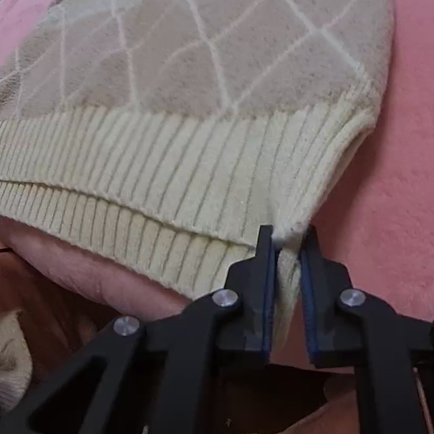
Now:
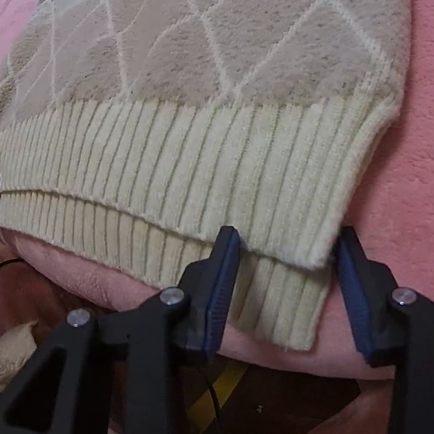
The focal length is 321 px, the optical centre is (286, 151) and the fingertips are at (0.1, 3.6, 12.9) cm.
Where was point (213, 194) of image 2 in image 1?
[211, 193]
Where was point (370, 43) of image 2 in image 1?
[355, 65]
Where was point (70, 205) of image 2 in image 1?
[73, 199]
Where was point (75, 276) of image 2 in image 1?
[70, 267]
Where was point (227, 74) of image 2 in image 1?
[228, 92]
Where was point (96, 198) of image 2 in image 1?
[99, 193]
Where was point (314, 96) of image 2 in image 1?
[300, 104]
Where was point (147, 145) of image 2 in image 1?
[152, 149]
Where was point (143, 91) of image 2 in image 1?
[153, 104]
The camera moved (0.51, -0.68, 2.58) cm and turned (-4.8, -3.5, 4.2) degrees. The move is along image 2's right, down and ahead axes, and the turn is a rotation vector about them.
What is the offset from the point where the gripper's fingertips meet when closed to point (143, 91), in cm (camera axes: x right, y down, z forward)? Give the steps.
In image 1: (153, 104)
Lens distortion: large, but it mostly cancels out here
With the camera's turn undone = (153, 104) rotated by (4.8, 3.5, -4.2) degrees = (170, 87)
Parallax in x = 170 − 143 = 27 px
Pixels from centre = 170 − 286 = -116 px
Depth = (focal length × move right − pixels from centre × move ahead) / parallax = (321 × 0.51 − (-116) × 2.58) / 27 = (163.71 − (-299.28)) / 27 = 462.99 / 27 = 17.1 cm
Right of the camera ≈ -8.3 cm
Down from the camera ≈ -3.5 cm
Offset = (right, down, depth) − fingertips = (-8.3, -3.5, 17.1) − (0.1, 3.6, 12.9) = (-8.4, -7.1, 4.2) cm
Would the fingertips close on that exact spot? no
